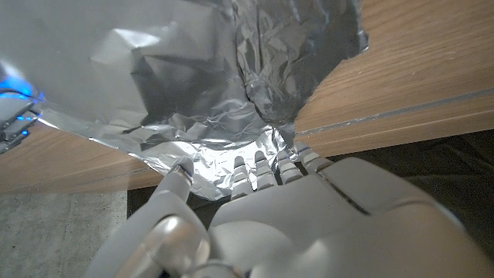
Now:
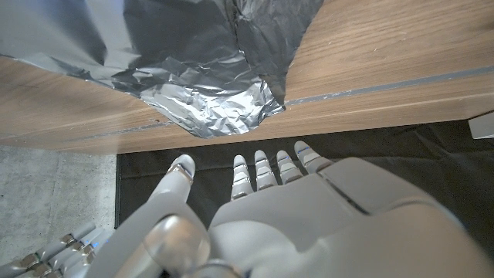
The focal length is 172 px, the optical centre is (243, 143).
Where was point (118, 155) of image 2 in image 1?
[129, 191]
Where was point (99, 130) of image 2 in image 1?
[109, 174]
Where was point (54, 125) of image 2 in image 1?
[63, 174]
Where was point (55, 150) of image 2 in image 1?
[67, 192]
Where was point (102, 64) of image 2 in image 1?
[107, 122]
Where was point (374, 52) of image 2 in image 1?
[412, 76]
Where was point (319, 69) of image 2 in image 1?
[345, 99]
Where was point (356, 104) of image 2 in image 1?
[382, 126]
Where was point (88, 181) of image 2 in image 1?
[99, 221]
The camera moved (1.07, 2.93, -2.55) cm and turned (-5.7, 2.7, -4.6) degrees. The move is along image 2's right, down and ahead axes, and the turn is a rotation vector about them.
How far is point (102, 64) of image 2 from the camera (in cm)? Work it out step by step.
Same point in image 1: (107, 122)
Lens distortion: small, but non-square pixels can throw off triangulation
Estimated depth ≈ 17.1 cm
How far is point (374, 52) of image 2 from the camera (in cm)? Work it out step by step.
Same point in image 1: (412, 76)
Lens distortion: small, but non-square pixels can throw off triangulation
Estimated depth ≈ 18.3 cm
